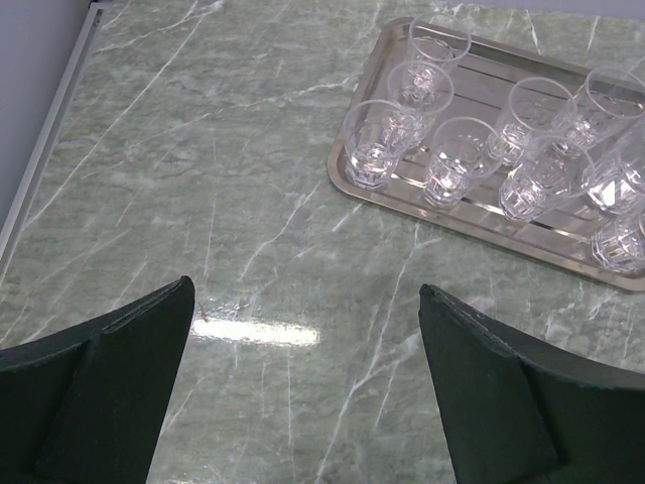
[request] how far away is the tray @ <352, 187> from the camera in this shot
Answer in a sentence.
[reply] I'd estimate 408 mm.
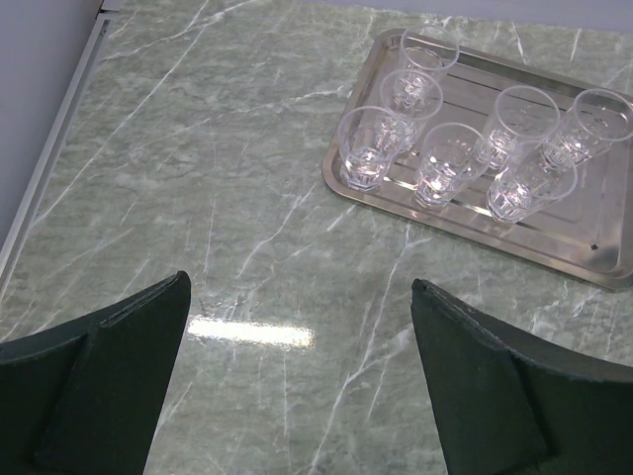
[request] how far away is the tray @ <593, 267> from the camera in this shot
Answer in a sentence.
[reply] I'd estimate 397 mm.
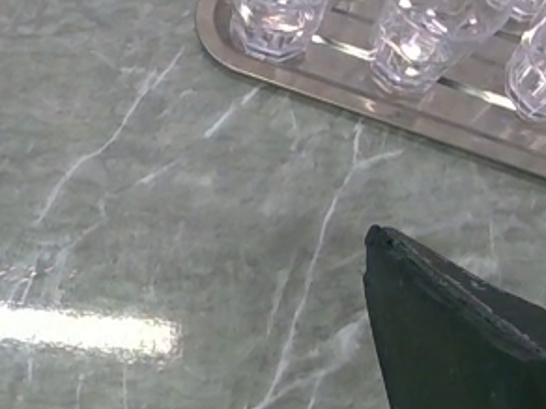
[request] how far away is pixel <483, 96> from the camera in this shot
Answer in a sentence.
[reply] I'd estimate 434 mm.
